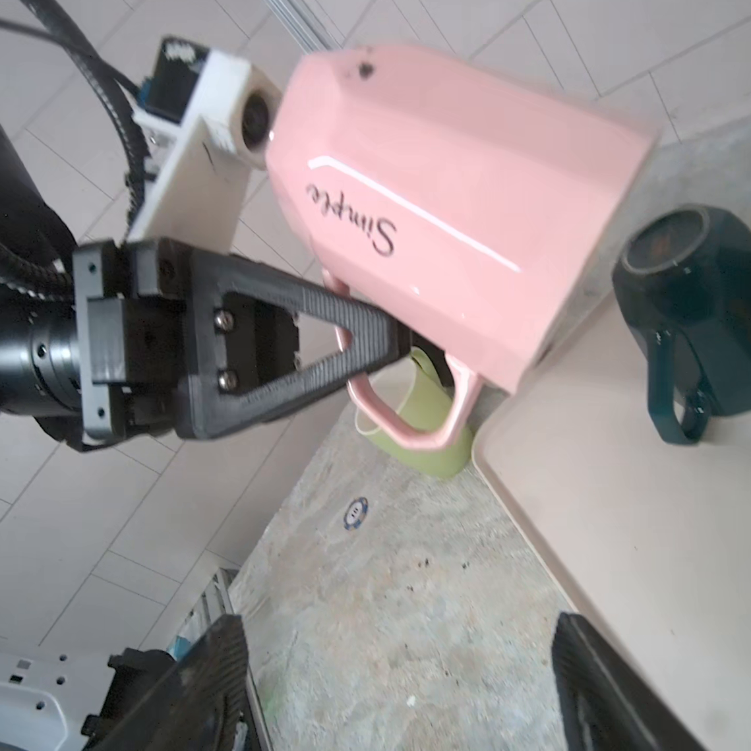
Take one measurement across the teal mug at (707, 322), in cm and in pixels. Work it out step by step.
Physical span ≈ 12.5 cm
Endpoints: (675, 209), (734, 415)
Span in the image = √((734 - 675)² + (415 - 209)²) = 214 px
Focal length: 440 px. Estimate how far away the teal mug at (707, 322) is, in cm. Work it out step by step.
Depth = focal length · physical span / span in the image = 440 · 12.5 / 214 = 25.7 cm
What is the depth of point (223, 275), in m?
0.162
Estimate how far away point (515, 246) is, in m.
0.117
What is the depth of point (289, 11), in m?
0.682
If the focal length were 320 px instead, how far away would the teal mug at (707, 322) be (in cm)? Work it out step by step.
Depth = focal length · physical span / span in the image = 320 · 12.5 / 214 = 18.7 cm
